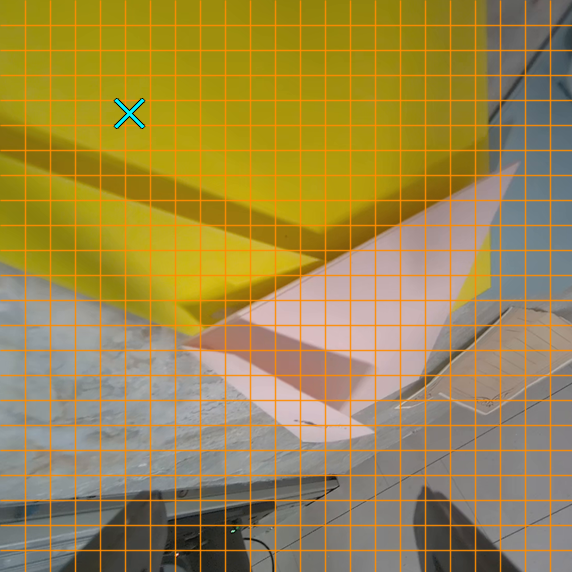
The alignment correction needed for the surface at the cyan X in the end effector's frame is 29mm left and 89mm up.
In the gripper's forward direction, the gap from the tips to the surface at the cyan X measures 7mm.
